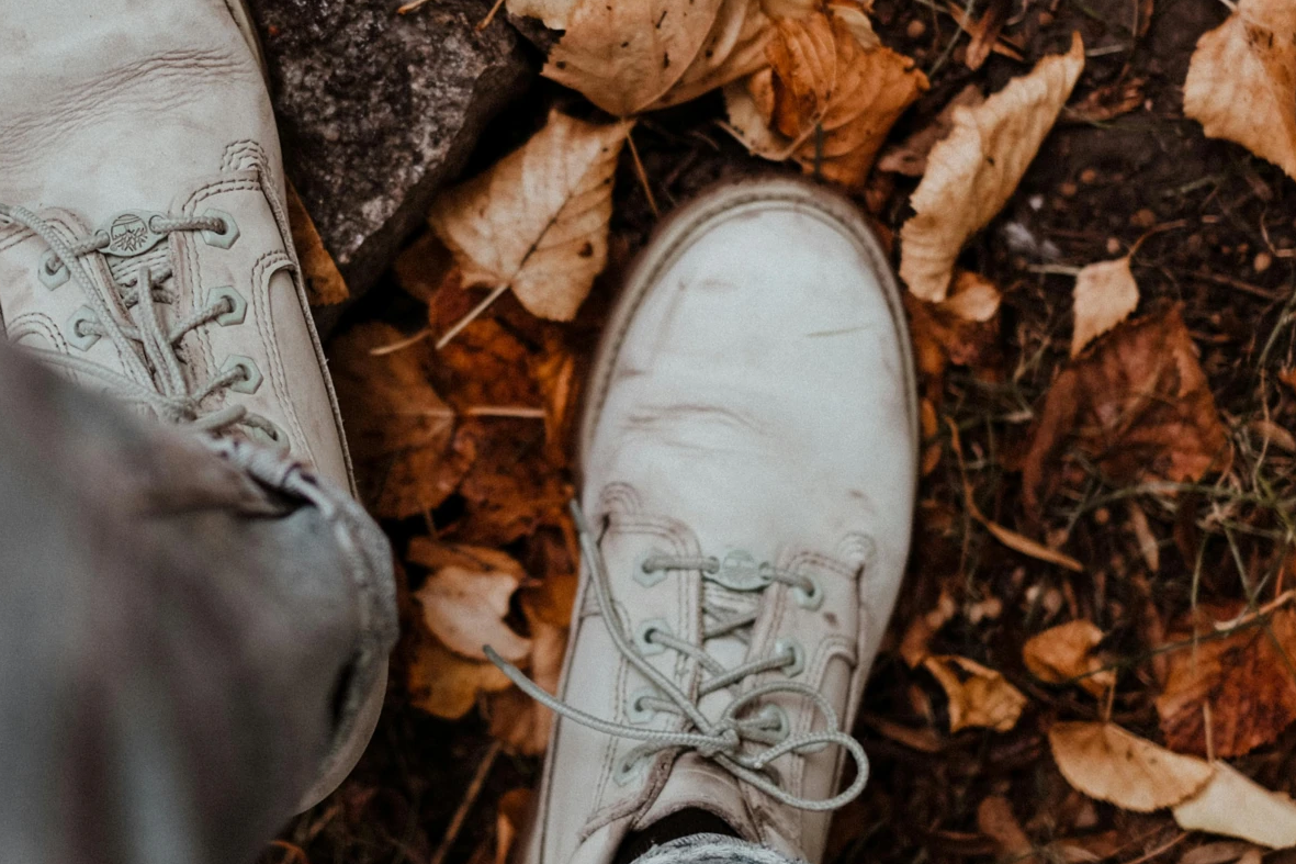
What's the physical length of the curled dry leaf @ <981, 169>? Give it in mm.
In real life, the curled dry leaf @ <981, 169> is about 92 millimeters long.
How far from the camera would you say the white leather boot @ <127, 171> is? Give it in mm.
The distance from the camera to the white leather boot @ <127, 171> is 531 millimeters.
